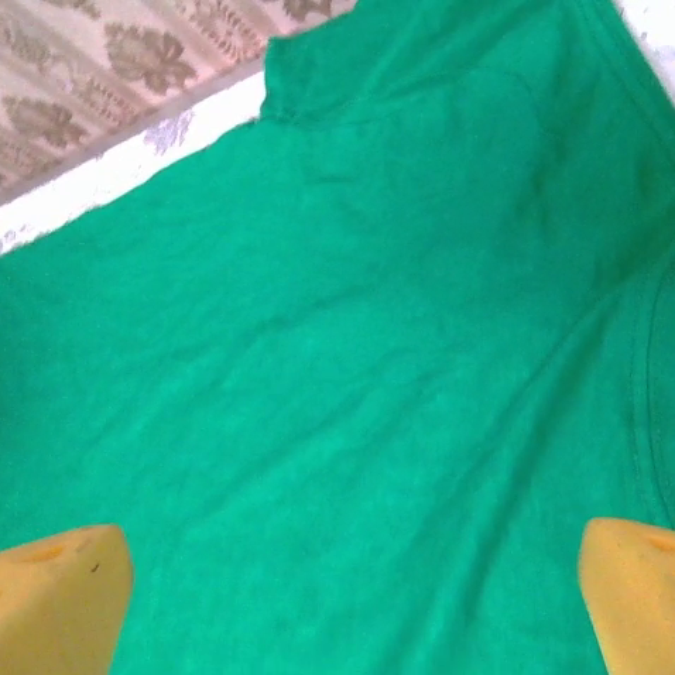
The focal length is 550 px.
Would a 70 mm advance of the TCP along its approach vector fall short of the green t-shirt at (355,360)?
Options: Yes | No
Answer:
Yes
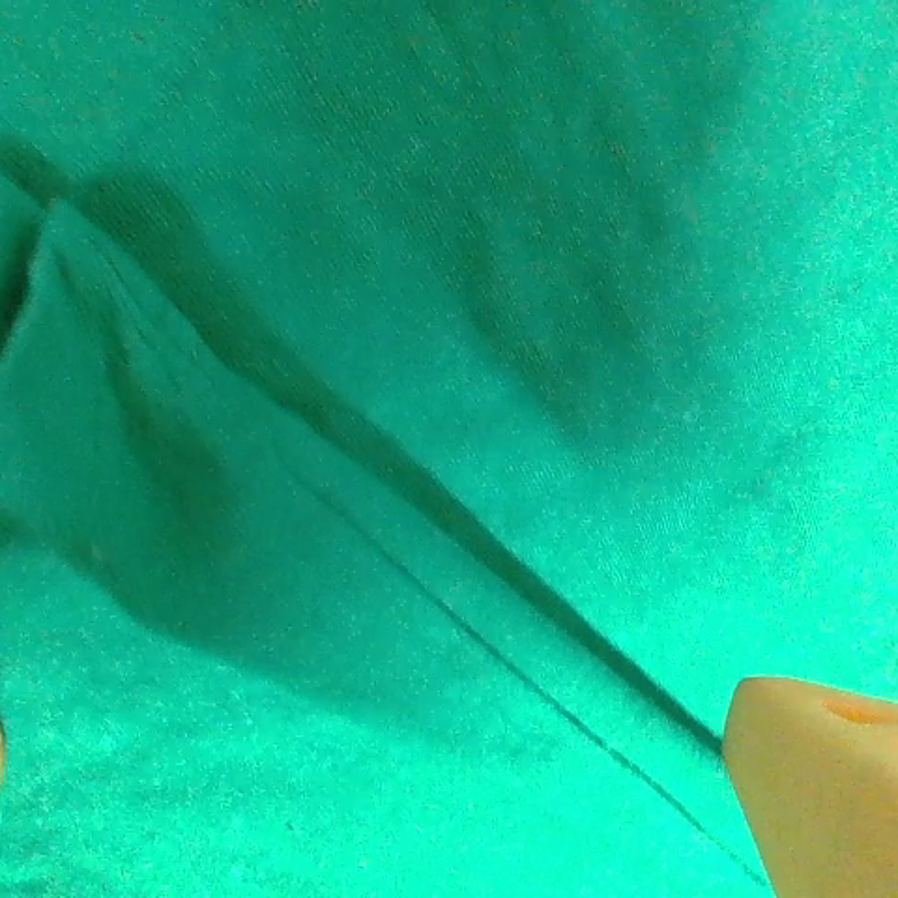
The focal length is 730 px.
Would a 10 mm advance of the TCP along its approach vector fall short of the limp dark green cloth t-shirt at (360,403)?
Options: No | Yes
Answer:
Yes
